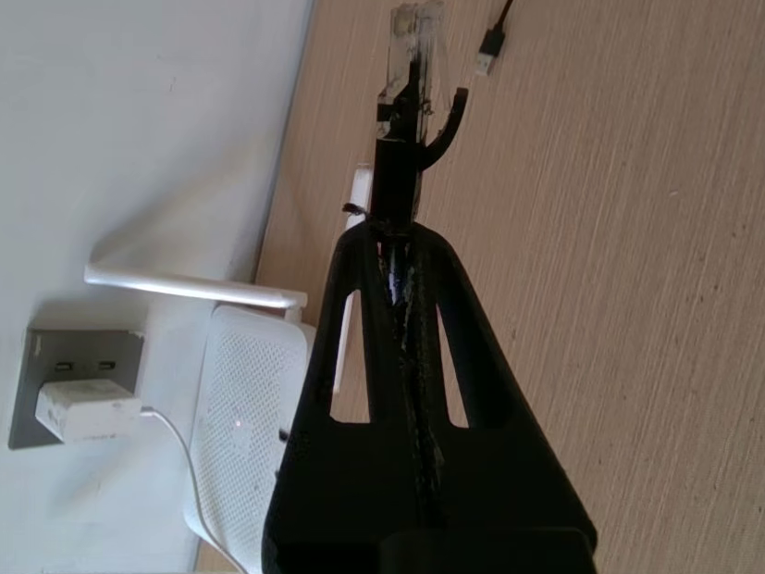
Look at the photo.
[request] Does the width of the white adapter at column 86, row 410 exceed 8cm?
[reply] no
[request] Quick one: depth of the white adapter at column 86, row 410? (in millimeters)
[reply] 402mm
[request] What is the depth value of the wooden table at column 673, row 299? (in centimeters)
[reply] 32.3cm
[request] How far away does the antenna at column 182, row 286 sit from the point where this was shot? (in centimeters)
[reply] 44.3cm
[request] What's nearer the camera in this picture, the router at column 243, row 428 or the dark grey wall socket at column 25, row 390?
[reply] the dark grey wall socket
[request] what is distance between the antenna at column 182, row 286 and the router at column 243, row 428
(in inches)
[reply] 5.0in
